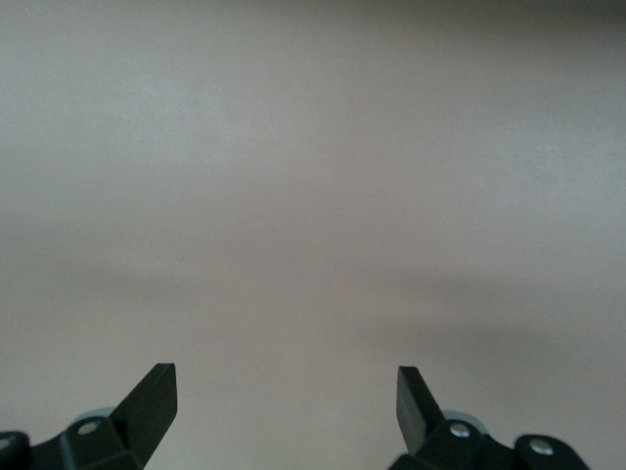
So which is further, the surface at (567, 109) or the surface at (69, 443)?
the surface at (567, 109)
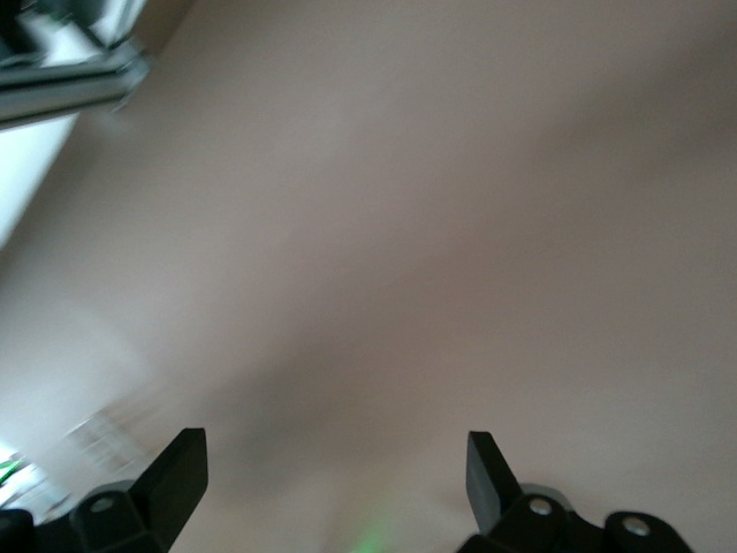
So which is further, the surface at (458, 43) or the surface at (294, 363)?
the surface at (294, 363)
